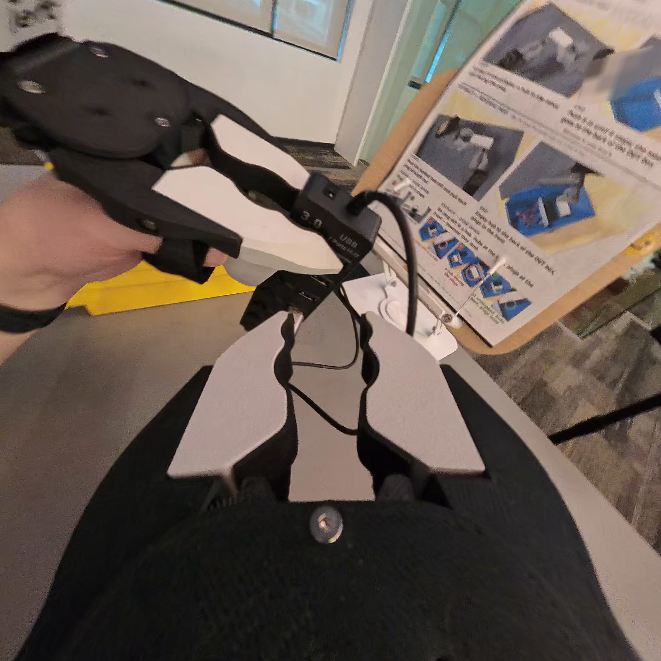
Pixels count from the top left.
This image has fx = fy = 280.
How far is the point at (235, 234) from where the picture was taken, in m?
0.124 m
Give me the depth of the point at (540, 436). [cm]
47.1 cm
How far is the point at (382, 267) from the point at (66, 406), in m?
0.579 m
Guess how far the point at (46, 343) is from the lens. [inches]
12.8 in
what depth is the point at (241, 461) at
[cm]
6.4 cm
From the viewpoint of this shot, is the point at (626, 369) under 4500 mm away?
yes
